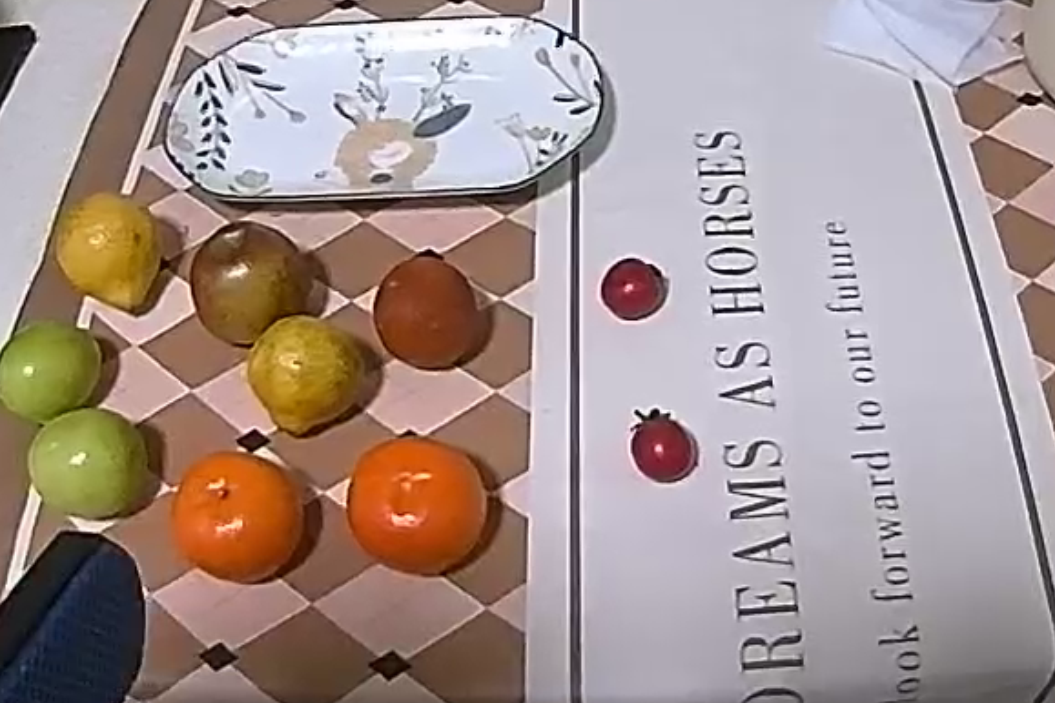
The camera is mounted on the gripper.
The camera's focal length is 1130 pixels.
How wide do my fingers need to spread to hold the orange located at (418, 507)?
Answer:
Maybe 65 millimeters.
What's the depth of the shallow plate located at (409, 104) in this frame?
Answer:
The shallow plate located at (409, 104) sits about 705 millimeters away.
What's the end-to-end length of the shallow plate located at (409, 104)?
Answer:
I make the shallow plate located at (409, 104) about 278 millimeters.
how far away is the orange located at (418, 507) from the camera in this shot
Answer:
Roughly 484 millimeters.
